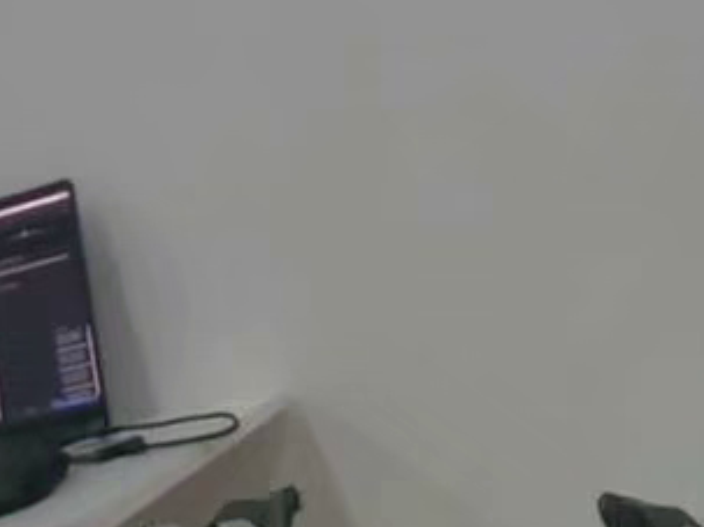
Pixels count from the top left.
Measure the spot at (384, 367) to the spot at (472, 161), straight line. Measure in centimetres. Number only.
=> 21.6
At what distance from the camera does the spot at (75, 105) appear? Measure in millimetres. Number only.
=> 841
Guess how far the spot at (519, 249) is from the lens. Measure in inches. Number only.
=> 27.7
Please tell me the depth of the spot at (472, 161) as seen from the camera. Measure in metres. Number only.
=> 0.715
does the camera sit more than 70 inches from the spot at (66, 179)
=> no
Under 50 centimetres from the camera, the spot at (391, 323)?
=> no
